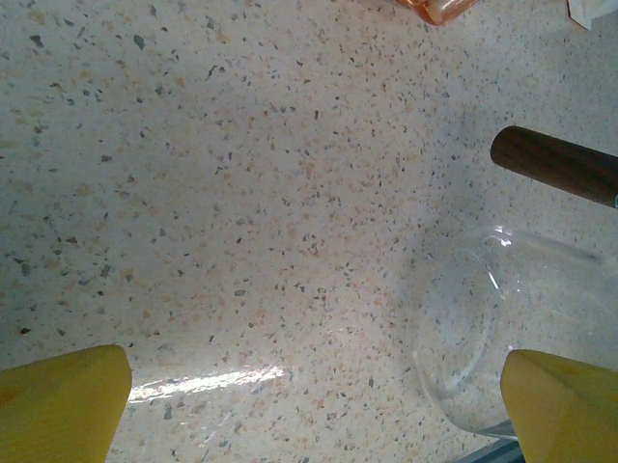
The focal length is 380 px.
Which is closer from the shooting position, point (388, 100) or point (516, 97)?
point (388, 100)

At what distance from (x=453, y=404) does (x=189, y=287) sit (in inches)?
7.38

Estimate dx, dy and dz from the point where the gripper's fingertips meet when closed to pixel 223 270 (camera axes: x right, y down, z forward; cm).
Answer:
(-3.3, -1.9, 4.7)

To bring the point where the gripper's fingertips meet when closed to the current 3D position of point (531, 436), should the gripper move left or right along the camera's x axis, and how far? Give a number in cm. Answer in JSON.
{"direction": "right", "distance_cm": 4.7}

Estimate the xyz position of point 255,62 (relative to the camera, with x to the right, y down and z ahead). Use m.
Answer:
(-0.021, -0.066, 0.145)

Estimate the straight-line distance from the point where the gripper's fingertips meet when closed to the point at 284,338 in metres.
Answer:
0.065

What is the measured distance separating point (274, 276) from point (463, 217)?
0.456 ft

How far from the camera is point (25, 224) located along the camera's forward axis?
0.104 m

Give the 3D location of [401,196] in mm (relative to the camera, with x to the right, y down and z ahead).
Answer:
(48, -18, 198)

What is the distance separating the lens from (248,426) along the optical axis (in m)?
0.148

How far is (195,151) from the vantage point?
13.3 cm

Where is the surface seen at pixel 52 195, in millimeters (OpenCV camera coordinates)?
(-74, -10, 108)

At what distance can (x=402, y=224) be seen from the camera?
0.652 ft

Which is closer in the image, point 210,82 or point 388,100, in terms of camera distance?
point 210,82

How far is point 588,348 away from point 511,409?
14.63 inches

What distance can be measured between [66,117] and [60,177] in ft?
0.059

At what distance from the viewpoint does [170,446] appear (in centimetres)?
13.0

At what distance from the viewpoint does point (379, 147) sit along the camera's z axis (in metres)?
0.187

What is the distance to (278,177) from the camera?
153 millimetres

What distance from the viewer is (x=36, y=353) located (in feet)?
0.350

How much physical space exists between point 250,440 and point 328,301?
65 millimetres

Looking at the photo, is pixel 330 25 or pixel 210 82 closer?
pixel 210 82

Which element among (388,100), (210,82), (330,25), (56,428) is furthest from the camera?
(388,100)

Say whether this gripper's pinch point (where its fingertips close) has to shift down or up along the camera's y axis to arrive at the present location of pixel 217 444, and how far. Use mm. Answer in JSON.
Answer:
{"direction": "down", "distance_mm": 46}

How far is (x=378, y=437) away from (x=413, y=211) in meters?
0.120

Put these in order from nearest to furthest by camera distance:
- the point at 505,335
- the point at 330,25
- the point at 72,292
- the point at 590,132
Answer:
1. the point at 72,292
2. the point at 330,25
3. the point at 505,335
4. the point at 590,132

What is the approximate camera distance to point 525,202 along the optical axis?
0.928 ft
